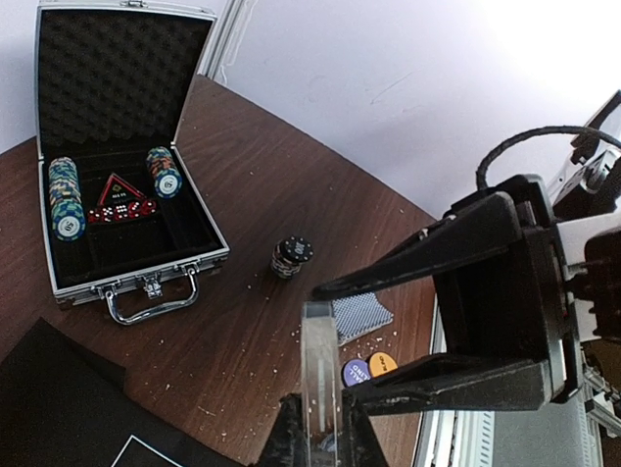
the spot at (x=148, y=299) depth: 320 millimeters
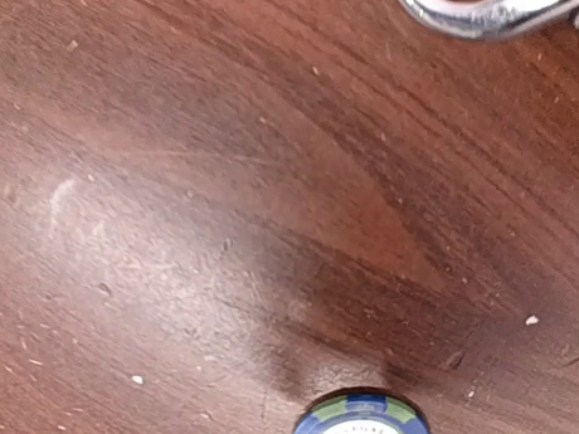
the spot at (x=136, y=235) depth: 101 millimeters
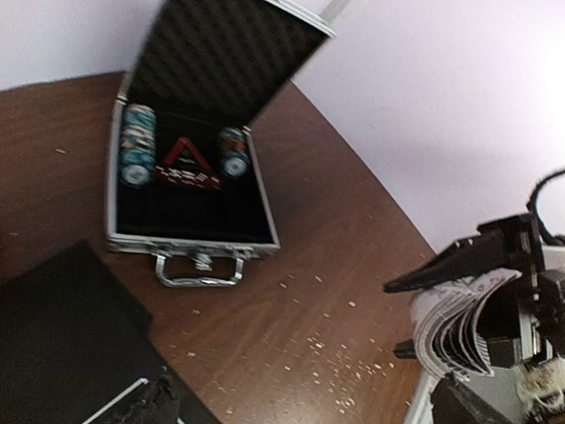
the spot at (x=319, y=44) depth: 398 millimeters
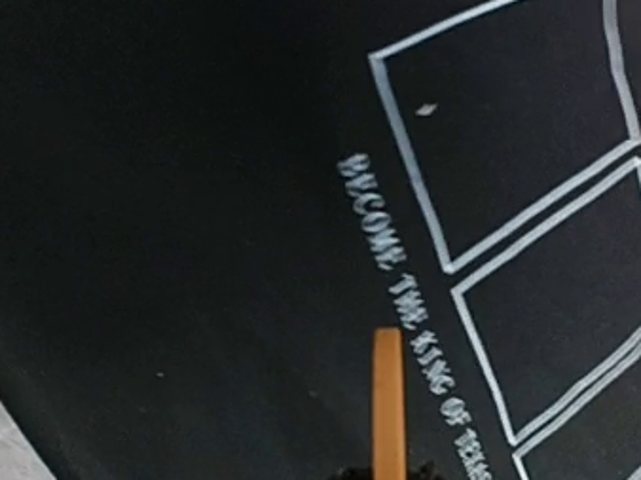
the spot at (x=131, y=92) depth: 139 millimeters
